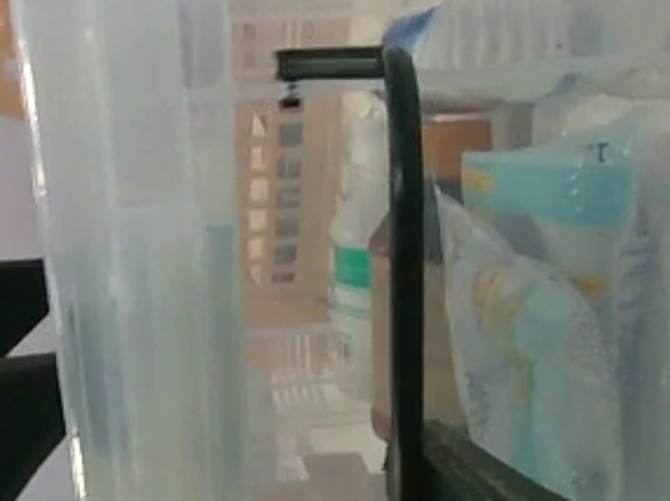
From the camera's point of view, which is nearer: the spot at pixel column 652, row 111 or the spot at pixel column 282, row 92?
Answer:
The spot at pixel column 282, row 92
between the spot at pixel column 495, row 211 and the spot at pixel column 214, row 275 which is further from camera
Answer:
The spot at pixel column 495, row 211
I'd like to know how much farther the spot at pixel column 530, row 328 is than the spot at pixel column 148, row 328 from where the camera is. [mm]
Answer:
About 53 millimetres
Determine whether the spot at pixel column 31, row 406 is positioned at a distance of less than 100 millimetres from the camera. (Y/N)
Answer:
N
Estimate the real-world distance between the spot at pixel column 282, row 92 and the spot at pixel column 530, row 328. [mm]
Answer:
About 79 millimetres
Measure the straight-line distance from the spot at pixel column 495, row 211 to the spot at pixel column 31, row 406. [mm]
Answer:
About 115 millimetres
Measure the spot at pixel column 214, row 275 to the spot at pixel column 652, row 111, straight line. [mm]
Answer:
About 98 millimetres
